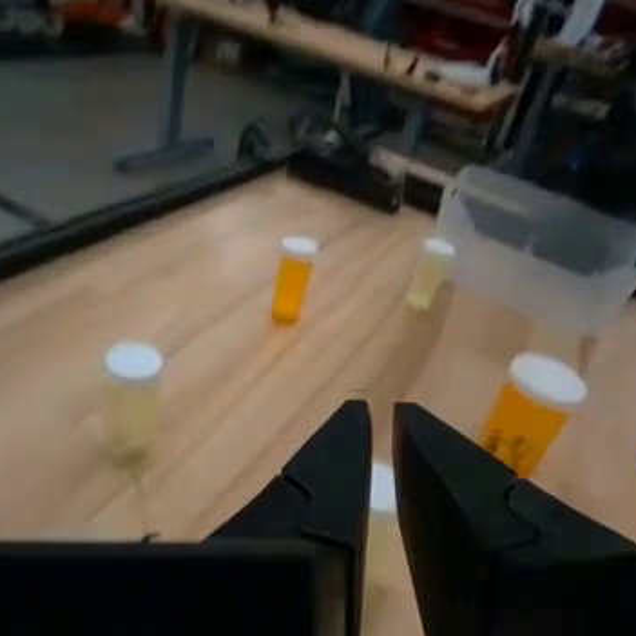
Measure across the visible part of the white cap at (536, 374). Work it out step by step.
Actual span: about 4.4 cm
Edges: (512, 362), (583, 398)
Span in the image = sqrt((583 - 512)^2 + (398 - 362)^2) = 80 px
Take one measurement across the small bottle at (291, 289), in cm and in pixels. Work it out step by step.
Actual span: about 6.5 cm
Edges: (286, 323), (301, 238)
Span in the image = sqrt((301 - 286)^2 + (323 - 238)^2) = 86 px
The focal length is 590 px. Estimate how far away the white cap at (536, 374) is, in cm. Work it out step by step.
Depth = focal length * actual span / span in the image = 590 * 4.4 / 80 = 32.5 cm
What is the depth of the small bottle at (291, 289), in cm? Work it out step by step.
Depth = focal length * actual span / span in the image = 590 * 6.5 / 86 = 44.6 cm
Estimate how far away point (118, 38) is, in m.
4.208
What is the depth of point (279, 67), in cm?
400.2
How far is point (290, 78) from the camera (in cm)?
400.1
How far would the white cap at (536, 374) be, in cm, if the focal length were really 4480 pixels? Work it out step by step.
Depth = focal length * actual span / span in the image = 4480 * 4.4 / 80 = 246.4 cm
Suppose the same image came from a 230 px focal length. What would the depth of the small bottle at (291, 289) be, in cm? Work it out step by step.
Depth = focal length * actual span / span in the image = 230 * 6.5 / 86 = 17.4 cm
